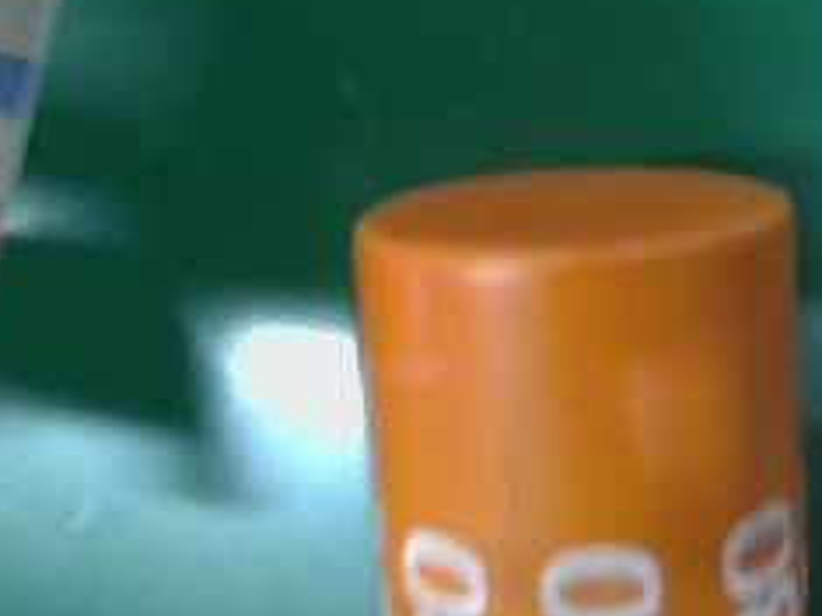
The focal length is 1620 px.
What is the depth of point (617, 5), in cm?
19.6
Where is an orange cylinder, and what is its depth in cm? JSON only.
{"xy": [571, 330], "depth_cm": 15.8}
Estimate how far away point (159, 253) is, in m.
0.199
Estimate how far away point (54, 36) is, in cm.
19.4
